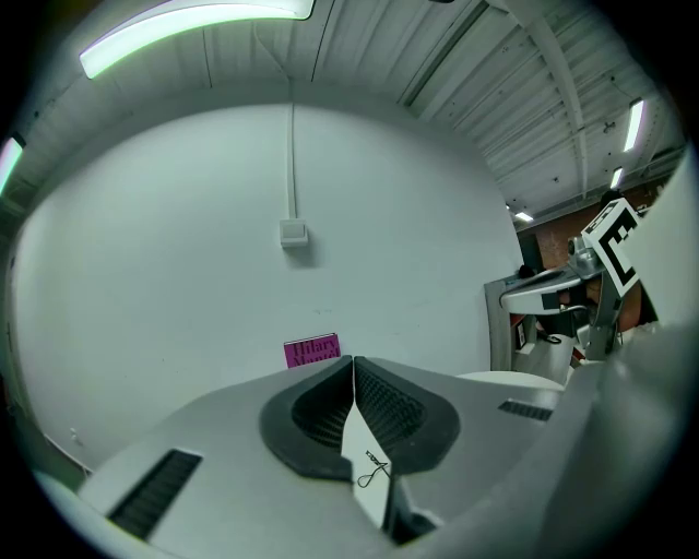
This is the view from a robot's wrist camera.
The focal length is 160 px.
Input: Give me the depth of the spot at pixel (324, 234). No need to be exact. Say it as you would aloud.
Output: five hundred sixty-eight millimetres
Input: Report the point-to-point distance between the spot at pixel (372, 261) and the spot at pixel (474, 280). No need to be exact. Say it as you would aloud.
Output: six hundred forty-five millimetres
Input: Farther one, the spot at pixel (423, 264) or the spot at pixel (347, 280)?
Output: the spot at pixel (423, 264)
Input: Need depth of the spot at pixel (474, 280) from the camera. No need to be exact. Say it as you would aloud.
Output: seven hundred ninety-three millimetres
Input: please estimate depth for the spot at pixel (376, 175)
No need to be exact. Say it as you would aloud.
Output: six hundred eighty-seven millimetres
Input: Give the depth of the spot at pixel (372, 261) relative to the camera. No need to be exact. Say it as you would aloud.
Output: six hundred ten millimetres
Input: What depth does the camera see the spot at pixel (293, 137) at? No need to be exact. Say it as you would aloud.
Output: five hundred ninety millimetres
